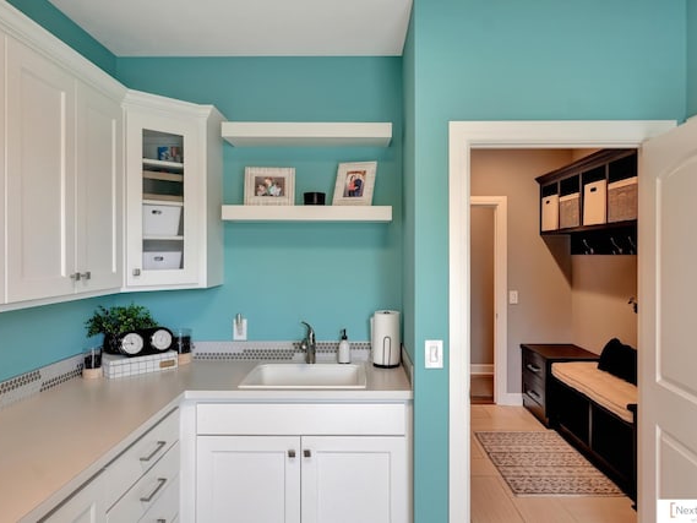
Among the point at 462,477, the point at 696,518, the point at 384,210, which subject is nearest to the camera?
the point at 696,518

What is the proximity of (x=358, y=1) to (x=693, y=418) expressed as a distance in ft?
6.64

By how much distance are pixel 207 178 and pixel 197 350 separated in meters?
0.96

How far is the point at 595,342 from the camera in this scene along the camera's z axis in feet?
12.5

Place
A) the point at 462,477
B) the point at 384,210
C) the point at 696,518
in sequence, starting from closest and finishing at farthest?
1. the point at 696,518
2. the point at 462,477
3. the point at 384,210

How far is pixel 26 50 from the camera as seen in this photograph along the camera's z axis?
56.2 inches

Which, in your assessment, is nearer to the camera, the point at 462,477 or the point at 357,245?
the point at 462,477

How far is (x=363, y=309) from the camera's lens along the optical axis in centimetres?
247

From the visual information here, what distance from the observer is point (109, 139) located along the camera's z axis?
194 cm

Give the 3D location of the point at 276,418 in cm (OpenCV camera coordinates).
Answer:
(-31, 67, 189)

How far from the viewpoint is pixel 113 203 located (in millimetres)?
1974

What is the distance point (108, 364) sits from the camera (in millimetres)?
2094

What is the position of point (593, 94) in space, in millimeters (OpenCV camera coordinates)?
(1003, -682, 1786)

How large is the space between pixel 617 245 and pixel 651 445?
6.84 ft

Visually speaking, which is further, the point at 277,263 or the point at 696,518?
the point at 277,263

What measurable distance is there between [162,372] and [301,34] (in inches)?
71.4

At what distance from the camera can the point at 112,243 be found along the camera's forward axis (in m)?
1.96

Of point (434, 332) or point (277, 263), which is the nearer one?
point (434, 332)

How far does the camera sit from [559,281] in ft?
14.1

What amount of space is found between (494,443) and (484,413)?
69 centimetres

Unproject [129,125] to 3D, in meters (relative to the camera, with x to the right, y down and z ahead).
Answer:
(-1.01, -0.63, 2.05)

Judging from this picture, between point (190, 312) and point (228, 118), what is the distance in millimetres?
1105

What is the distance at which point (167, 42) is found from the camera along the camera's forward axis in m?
2.28
